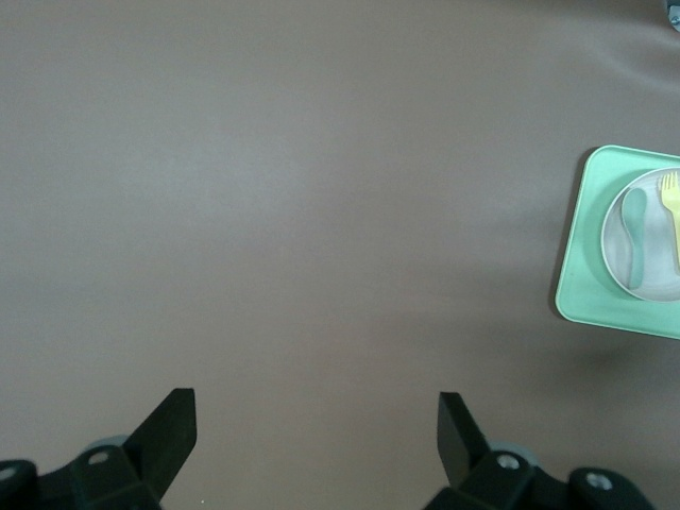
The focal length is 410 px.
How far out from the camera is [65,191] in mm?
621

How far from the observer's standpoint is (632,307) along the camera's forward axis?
0.623m

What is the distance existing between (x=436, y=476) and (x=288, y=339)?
1.064 ft

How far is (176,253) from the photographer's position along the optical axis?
62.8 centimetres

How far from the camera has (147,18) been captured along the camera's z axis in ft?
1.955

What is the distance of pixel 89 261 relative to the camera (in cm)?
63.1

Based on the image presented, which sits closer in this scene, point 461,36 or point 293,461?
point 461,36

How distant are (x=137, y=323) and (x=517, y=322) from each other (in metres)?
0.590

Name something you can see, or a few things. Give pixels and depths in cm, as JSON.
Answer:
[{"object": "tray", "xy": [579, 267], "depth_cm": 62.0}]

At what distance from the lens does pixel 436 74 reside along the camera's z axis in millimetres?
600

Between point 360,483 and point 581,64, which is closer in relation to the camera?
point 581,64

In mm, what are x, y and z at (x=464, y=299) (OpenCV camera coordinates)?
(186, 61, 631)

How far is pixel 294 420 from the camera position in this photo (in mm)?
651

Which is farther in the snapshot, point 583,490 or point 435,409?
point 435,409

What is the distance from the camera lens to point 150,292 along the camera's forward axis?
0.634 m

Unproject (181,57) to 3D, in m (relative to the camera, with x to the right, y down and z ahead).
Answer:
(-0.239, -0.297, 0.601)

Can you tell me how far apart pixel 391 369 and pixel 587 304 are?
12.38 inches

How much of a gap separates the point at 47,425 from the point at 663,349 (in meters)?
0.981
